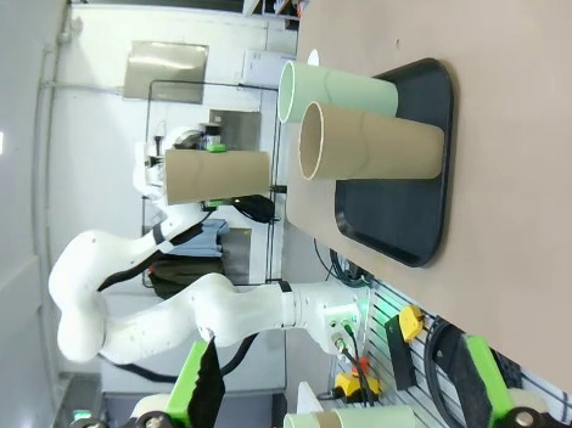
**Question:** What's the distance to the tan cup at x=347, y=144 from the camera position?
**Answer:** approximately 44.0 cm

**Question:** Give me the depth of the tray at x=393, y=217.
**Answer:** approximately 61.8 cm

**Question:** Measure longest side of the tan cup at x=347, y=144.
**Answer:** approximately 16.7 cm

**Question:** How much jaw opening does the tan cup at x=347, y=144 require?
**Answer:** approximately 7.0 cm

